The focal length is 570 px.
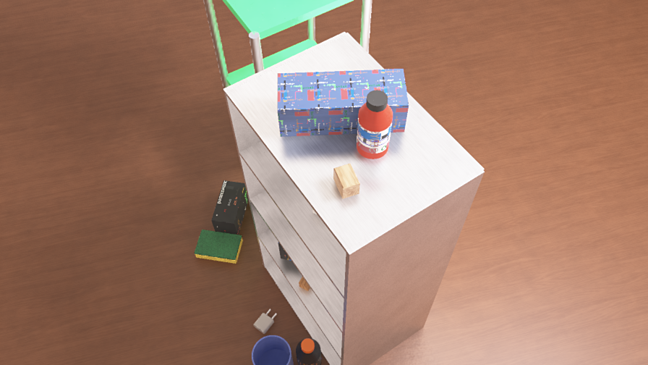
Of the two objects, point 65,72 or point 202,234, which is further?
point 65,72

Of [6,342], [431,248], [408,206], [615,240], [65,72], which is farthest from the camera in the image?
[65,72]

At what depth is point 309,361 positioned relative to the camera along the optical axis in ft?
4.283

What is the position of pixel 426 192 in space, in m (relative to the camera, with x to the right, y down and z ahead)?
(0.152, 0.014, 0.851)

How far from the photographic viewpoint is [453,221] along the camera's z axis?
3.154 ft

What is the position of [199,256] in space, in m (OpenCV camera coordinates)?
(-0.335, 0.200, 1.548)

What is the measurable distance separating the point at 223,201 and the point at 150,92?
1.851 ft

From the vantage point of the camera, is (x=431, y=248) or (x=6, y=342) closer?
(x=431, y=248)

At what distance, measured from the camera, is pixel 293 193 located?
3.459 ft

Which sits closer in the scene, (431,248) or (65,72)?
(431,248)

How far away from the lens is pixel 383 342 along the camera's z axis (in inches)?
51.42

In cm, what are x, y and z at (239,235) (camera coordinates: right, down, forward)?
(-23.2, 14.5, 156.3)

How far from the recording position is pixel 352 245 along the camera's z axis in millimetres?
804

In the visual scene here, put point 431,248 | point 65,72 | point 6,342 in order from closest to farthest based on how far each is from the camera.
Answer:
point 431,248 → point 6,342 → point 65,72

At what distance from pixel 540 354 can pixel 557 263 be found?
0.856ft

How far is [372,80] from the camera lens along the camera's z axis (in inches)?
34.93

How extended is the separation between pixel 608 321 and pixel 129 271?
1.250m

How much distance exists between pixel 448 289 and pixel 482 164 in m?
0.428

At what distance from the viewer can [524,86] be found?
1.890 meters

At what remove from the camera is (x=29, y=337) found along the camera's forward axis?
1440 mm

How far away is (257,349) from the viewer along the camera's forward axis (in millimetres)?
1344

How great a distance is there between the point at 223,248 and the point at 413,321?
541 millimetres

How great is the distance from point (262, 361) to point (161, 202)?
55.8 cm
